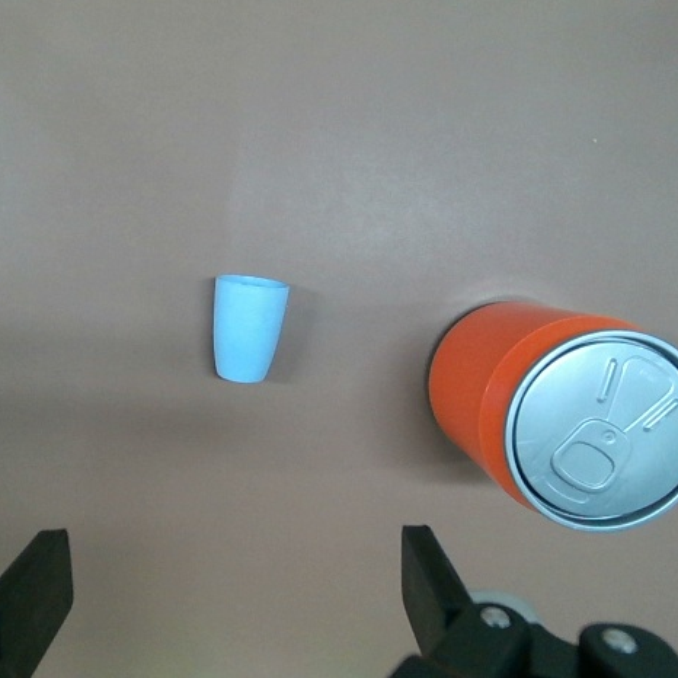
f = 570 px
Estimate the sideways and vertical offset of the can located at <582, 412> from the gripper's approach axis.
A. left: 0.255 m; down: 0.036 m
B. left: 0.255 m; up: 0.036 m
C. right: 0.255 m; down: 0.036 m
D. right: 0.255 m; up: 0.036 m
C
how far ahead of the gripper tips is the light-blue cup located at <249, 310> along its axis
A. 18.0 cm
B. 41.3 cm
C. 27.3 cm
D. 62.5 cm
B
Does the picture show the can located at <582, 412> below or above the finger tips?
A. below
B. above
B
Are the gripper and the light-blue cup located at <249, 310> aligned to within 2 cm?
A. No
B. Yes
A
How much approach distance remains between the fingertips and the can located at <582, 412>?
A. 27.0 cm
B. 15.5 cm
A
